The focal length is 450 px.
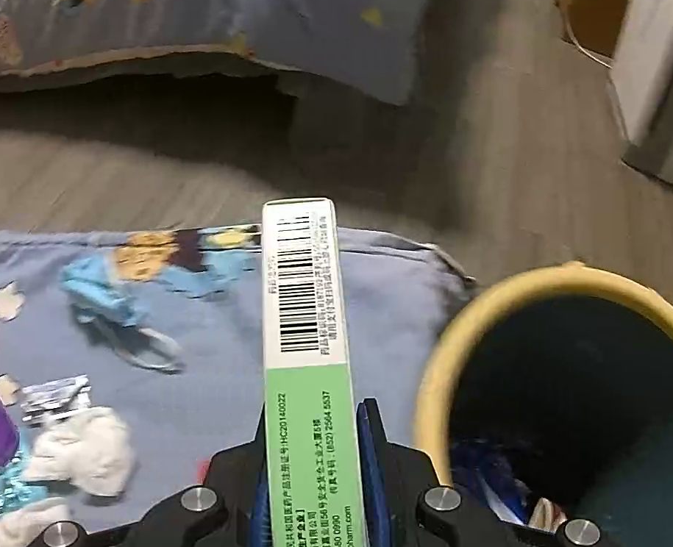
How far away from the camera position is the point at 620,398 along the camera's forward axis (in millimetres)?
342

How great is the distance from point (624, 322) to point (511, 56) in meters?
1.045

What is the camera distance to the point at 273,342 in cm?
9.6

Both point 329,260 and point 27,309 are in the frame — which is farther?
point 27,309

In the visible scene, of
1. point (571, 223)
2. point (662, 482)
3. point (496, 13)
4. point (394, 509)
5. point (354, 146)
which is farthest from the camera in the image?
point (496, 13)

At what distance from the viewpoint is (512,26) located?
125.1 cm

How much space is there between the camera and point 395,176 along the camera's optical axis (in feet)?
2.511

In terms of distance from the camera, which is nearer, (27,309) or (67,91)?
(27,309)

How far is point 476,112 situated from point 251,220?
54.4 cm

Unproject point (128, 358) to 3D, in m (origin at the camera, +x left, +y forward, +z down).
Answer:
(0.154, 0.305, 0.061)

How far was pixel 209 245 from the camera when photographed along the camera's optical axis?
35.8cm

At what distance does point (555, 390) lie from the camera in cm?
37.8

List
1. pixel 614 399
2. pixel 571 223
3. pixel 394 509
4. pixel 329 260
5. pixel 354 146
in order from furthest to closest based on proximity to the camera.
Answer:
1. pixel 354 146
2. pixel 571 223
3. pixel 614 399
4. pixel 329 260
5. pixel 394 509

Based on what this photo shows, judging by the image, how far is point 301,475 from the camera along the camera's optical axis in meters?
0.083

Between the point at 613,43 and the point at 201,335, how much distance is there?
1.497 meters

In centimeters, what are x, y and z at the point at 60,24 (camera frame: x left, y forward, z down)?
(56.6, 71.3, -53.6)

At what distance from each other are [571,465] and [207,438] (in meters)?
0.397

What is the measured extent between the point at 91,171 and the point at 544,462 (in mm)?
916

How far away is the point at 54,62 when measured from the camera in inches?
31.02

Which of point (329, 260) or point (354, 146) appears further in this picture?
point (354, 146)

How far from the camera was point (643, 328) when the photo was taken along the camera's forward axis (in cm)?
29.6

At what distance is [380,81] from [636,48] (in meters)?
0.691

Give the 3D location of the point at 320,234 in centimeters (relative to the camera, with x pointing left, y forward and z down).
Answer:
(0.4, 10.9, -0.9)
